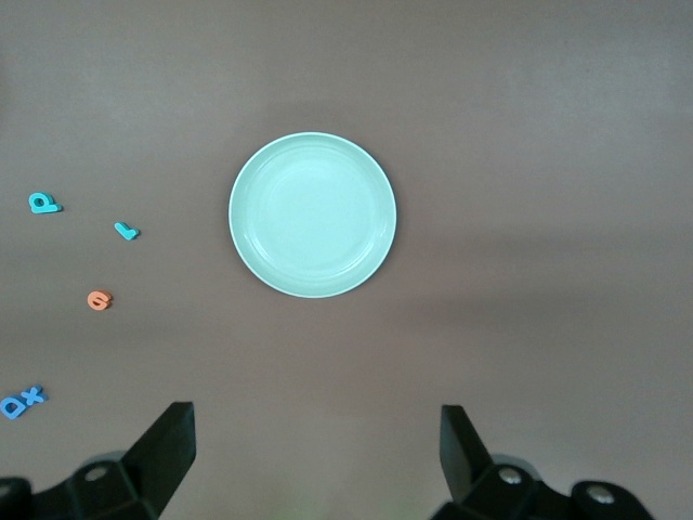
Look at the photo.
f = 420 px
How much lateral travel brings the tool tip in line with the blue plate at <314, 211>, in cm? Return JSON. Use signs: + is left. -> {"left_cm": 2.8}
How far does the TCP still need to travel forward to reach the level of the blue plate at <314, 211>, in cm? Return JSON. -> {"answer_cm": 36.3}
